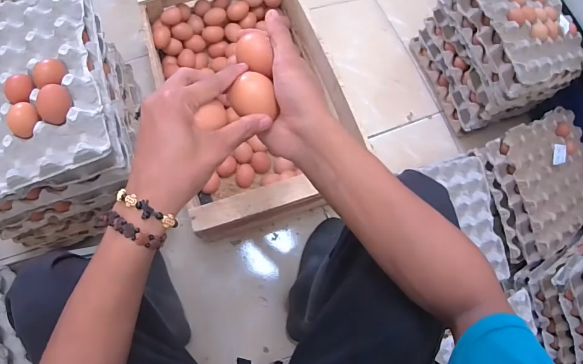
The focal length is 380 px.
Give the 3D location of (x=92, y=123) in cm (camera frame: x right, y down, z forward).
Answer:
(-22.9, -6.6, 39.3)

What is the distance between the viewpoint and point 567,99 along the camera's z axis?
2.719ft

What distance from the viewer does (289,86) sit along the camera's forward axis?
0.317 meters

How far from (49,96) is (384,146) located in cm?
73.0

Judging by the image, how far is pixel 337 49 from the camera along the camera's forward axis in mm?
988

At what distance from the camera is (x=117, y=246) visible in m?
0.262

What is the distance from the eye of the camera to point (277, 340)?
777mm

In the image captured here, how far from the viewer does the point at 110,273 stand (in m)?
0.258

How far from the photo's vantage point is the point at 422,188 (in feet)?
1.438

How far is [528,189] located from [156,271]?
81.4 centimetres

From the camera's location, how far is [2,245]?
740 millimetres

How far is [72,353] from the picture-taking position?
0.796 ft

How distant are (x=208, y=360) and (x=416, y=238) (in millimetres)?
618

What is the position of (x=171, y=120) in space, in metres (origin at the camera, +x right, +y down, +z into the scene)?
(-0.090, -0.046, 0.275)

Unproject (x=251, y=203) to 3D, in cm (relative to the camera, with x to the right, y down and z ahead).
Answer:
(-6.5, 3.5, 62.4)
